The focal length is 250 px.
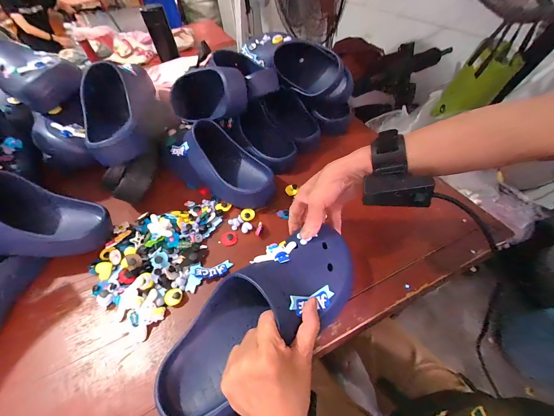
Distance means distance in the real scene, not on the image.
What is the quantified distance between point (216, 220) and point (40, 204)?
0.272m

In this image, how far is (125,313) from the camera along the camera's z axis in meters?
0.343

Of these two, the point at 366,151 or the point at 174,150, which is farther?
the point at 174,150

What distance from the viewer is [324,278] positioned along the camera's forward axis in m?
0.302

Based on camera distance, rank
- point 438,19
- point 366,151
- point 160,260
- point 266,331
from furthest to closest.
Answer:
point 438,19
point 160,260
point 366,151
point 266,331

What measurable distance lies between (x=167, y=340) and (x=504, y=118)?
45.5 cm

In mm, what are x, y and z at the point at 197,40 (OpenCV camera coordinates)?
(-582, -1217, 1785)

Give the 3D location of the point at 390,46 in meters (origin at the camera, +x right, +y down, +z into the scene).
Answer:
(0.611, -0.867, 1.318)

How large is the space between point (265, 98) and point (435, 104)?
25.27 inches

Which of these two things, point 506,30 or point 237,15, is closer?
point 506,30

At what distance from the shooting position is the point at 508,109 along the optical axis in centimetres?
22.0

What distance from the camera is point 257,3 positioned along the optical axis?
180.0cm

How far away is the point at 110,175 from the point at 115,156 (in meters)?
0.033

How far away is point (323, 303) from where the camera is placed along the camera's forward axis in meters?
0.281

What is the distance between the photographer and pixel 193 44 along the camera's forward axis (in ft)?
5.801

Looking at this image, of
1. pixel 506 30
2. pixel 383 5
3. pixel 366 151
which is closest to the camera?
pixel 366 151

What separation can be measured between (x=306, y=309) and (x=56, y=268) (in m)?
0.410

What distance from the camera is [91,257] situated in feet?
1.383

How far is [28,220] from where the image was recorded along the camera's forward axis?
377 mm

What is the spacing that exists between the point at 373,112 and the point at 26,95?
4.100 ft

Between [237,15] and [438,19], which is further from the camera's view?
[237,15]

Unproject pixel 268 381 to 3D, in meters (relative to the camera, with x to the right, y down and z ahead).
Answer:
(-0.007, 0.152, 0.214)

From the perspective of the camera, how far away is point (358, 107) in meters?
1.296
